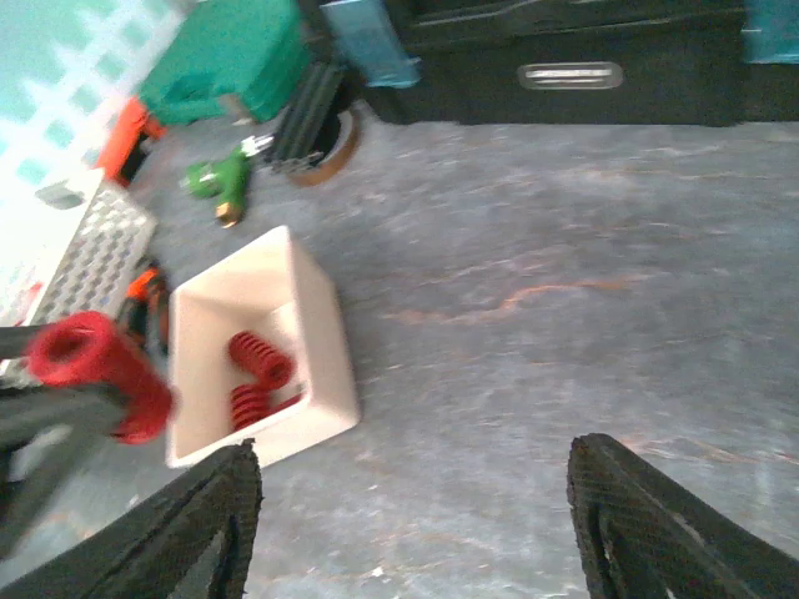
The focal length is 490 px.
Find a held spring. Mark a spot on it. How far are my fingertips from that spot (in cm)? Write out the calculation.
Where the fingertips would meet: pixel (400, 464), depth ≈ 9.6 cm
Held spring: pixel (101, 367), depth ≈ 16.8 cm
Ahead = object depth − fingertip depth = 16.8 − 9.6 = 7.2 cm
Right of the fingertips ≈ -10.4 cm
Down from the fingertips ≈ -0.8 cm
Total distance = √(ahead² + right² + down²) = √(7.2² + (-10.4)² + (-0.8)²) = 12.7 cm
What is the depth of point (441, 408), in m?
0.312
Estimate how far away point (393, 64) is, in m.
0.354
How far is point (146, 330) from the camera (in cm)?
49.1
